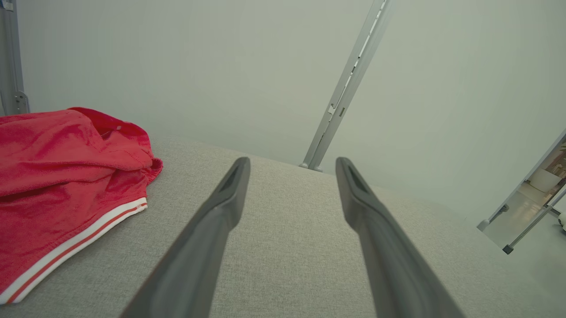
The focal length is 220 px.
Taking depth into account, the spot at (417, 202) and the spot at (294, 108) are 48.2 cm apart.
Relative to the camera, the spot at (78, 29) sits at a depth of 57.9 cm.
The distance between the lens and the spot at (56, 19) is 56.0 cm.
The spot at (417, 202) lies at roughly 60.6 cm from the camera.
The camera sees the spot at (383, 239) at a depth of 6.7 cm.
The depth of the spot at (294, 91) is 73.5 cm.
Relative to the camera, the spot at (501, 52) sits at a depth of 74.3 cm.
